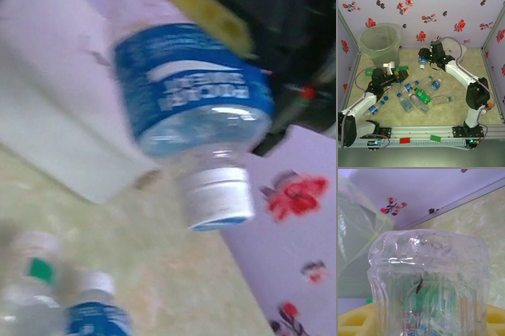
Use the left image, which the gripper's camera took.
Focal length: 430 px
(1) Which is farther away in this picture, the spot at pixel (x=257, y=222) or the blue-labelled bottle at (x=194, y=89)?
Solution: The spot at pixel (x=257, y=222)
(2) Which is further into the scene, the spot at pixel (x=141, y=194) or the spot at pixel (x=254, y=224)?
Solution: The spot at pixel (x=254, y=224)
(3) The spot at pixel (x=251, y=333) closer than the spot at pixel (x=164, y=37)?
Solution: No
